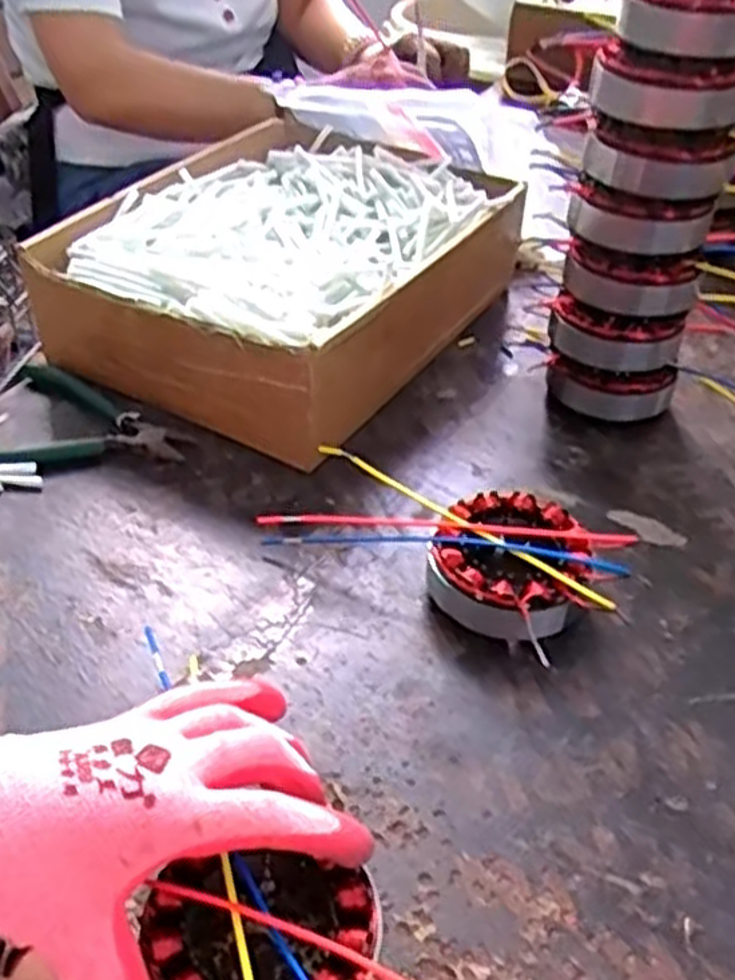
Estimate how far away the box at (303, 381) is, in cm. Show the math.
Edge pixels: (25, 244), (434, 359)
Real size: about 32.1 cm
Size in pixels = sqrt((434 - 25)^2 + (359 - 244)^2) = 425 px
Focal length: about 920 px
Distance = focal length * real size / size in pixels = 920 * 32.1 / 425 = 69.5 cm
